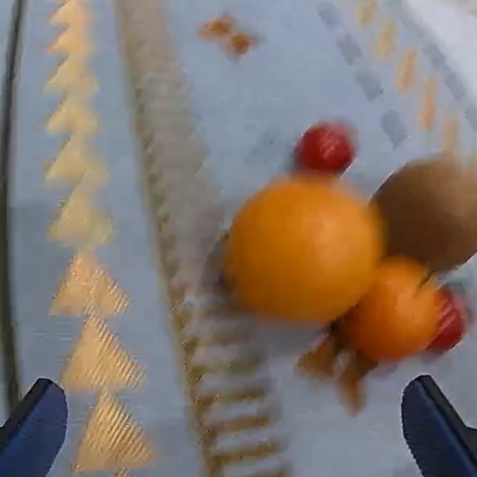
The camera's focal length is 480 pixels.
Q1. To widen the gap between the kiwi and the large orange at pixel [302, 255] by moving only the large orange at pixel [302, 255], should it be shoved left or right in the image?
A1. left

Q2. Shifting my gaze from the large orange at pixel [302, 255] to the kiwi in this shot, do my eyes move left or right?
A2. right

